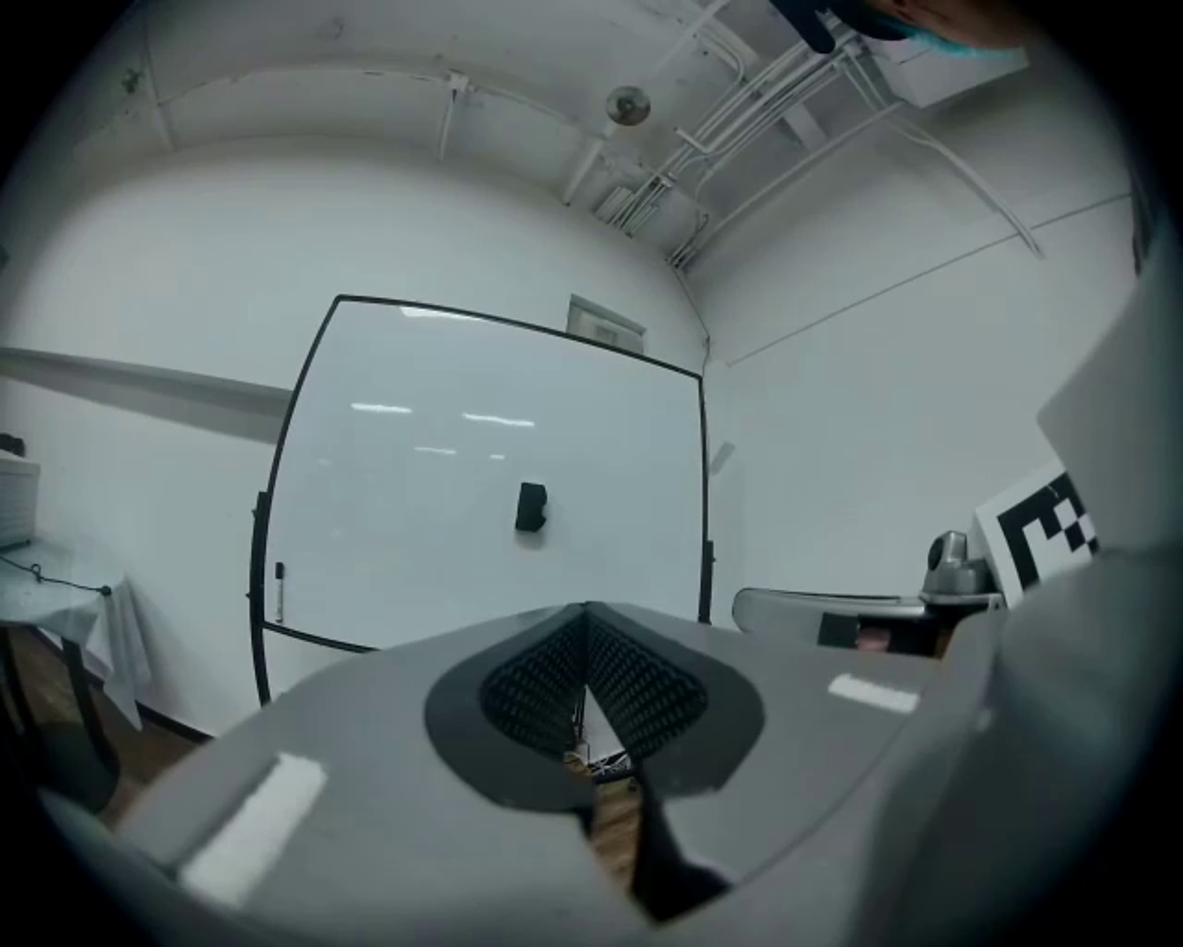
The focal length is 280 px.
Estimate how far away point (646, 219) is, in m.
1.528
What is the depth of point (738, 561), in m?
1.321
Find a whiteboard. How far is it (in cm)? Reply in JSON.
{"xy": [427, 483], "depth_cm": 57.7}
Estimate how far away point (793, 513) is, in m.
1.146
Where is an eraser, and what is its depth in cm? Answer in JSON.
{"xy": [531, 509], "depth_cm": 62.2}
